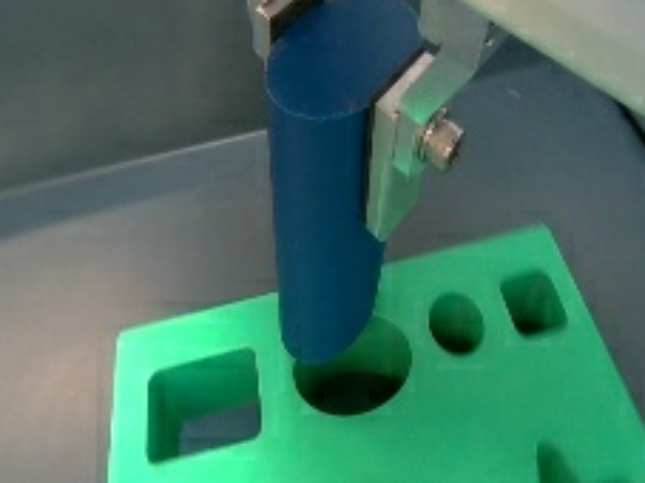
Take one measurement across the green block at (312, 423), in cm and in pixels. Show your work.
Real span ≈ 23.3 cm
Edges: (115, 423), (640, 423)
Span in the image = 640 - 115 = 525 px
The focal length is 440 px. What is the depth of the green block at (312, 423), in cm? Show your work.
Distance = focal length · real span / span in the image = 440 · 23.3 / 525 = 19.5 cm
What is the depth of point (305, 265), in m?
0.15
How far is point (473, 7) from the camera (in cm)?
7.7
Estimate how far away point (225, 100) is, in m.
0.34
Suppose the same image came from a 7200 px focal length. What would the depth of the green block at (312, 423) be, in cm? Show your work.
Distance = focal length · real span / span in the image = 7200 · 23.3 / 525 = 319.5 cm
